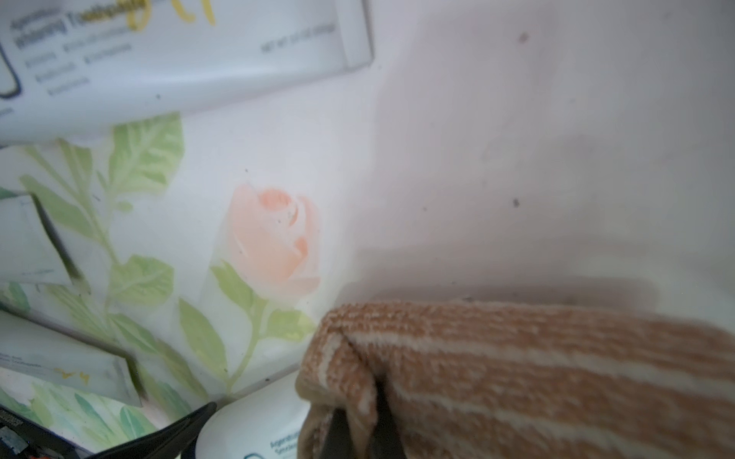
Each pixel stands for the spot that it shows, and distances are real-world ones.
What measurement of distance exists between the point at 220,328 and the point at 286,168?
0.09 meters

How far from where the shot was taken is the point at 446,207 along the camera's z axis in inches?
3.08

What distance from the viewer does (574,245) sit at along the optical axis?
7.2 cm

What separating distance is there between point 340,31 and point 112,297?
0.19 m

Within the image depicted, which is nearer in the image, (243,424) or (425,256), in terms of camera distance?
(425,256)

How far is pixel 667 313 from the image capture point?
0.07m

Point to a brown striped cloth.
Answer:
(537, 377)

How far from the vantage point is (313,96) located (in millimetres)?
77

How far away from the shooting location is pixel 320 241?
0.314ft

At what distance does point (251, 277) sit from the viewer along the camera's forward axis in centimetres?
11.3

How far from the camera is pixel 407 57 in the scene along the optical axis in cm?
6.7

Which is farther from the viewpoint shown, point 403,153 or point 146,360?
point 146,360

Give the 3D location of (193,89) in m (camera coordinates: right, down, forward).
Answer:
(-0.051, -0.041, 0.078)

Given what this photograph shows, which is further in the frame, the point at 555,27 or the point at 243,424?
the point at 243,424

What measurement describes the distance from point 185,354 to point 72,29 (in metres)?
0.15

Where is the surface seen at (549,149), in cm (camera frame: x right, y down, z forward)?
(4.8, -2.1, 6.6)

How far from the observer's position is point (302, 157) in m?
0.09
